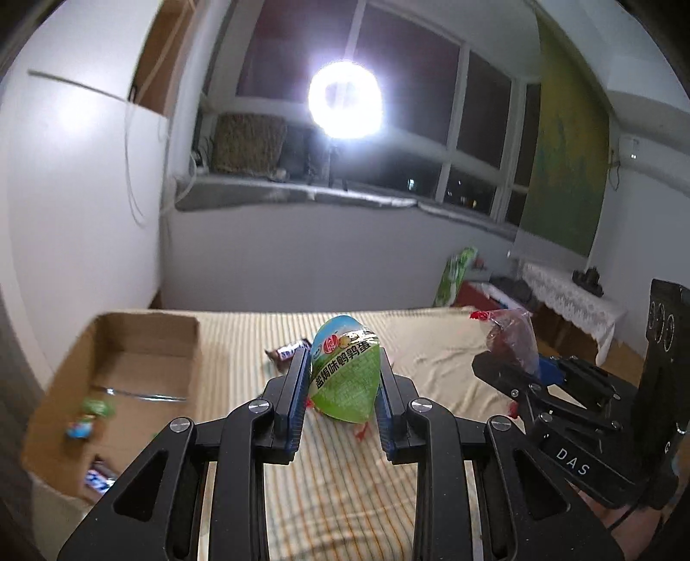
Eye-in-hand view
How far does the spot at pixel [519, 107] lie from the point of view of this shot?
=> 60.2 in
Which is the closer of the two, the spot at pixel [266, 321] or the spot at pixel [281, 100]?
=> the spot at pixel [266, 321]
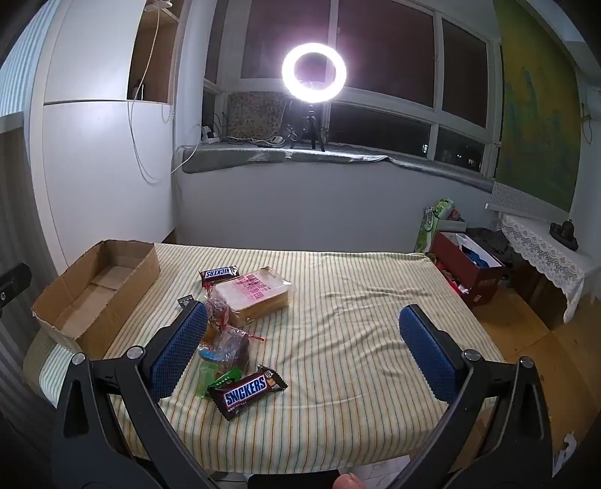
How far does the spot at pixel [447, 321] lie from the point of view of this shot?
=> 12.6 in
Which is the closer of the two, the spot at pixel [106, 278] or the spot at pixel [446, 157]?
=> the spot at pixel [106, 278]
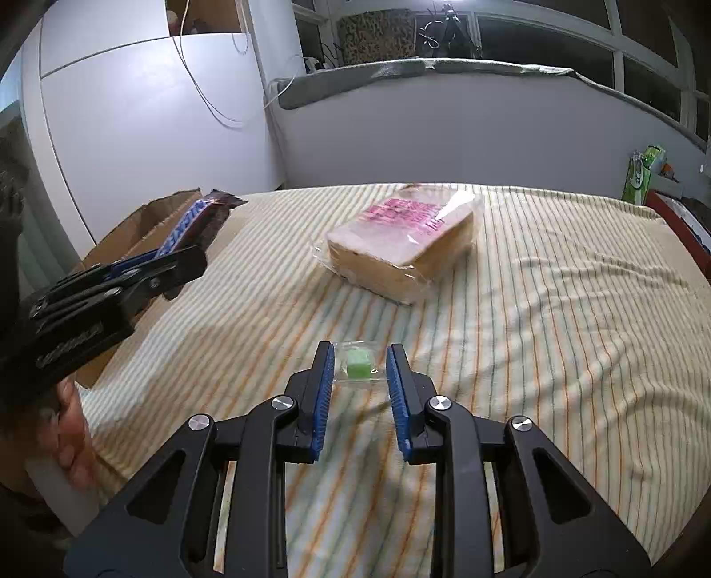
How far does the spot at pixel [148, 400] lie from the point of view of this shot?
=> 5.4 in
Which is the closer of the two, the spot at pixel [130, 356] or the spot at pixel [125, 210]?
=> the spot at pixel [130, 356]
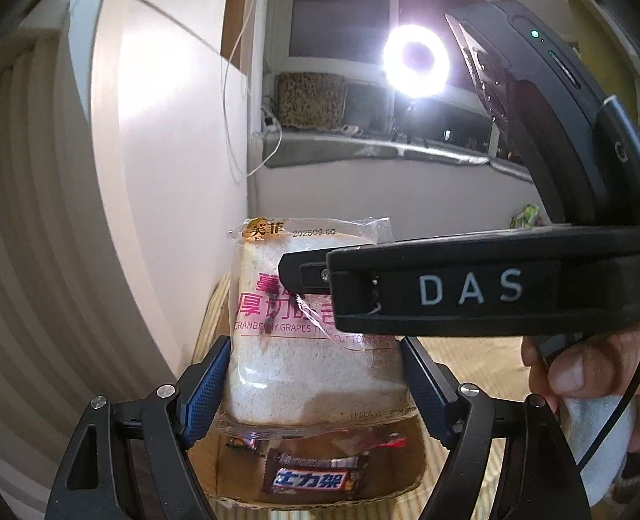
How far does the spot at pixel [405, 126] lie from the point of view of this shot?
=> 31.9 in
Which is the closer of the two, the spot at pixel [284, 274] or the spot at pixel [473, 370]?
=> the spot at pixel [284, 274]
